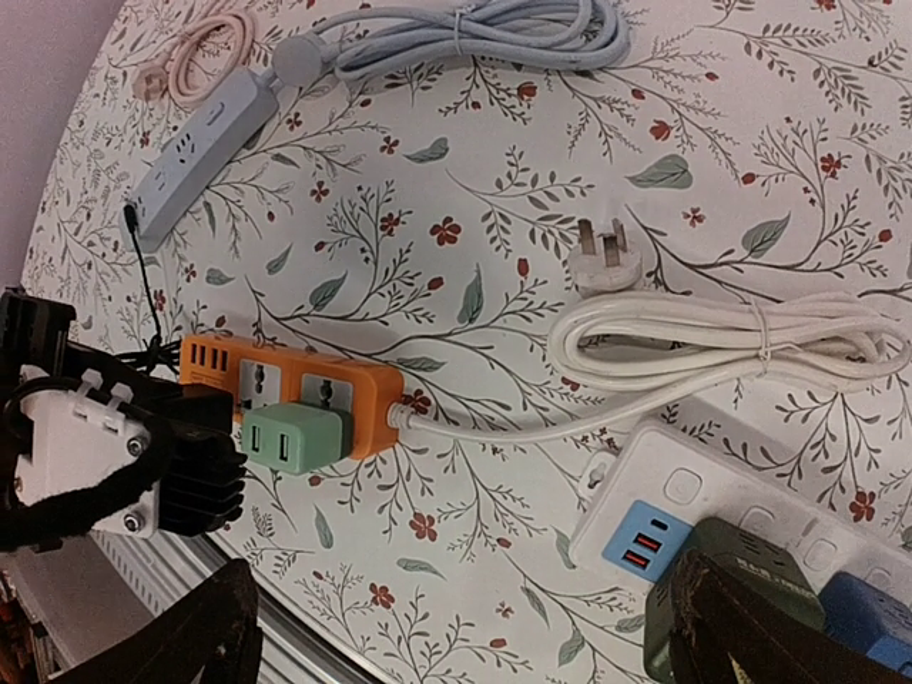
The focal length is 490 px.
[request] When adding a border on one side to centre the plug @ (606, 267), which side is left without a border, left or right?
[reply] left
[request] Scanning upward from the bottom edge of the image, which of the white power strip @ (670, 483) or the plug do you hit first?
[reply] the white power strip
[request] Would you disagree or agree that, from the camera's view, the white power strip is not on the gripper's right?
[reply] disagree
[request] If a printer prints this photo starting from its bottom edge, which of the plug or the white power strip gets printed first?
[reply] the white power strip
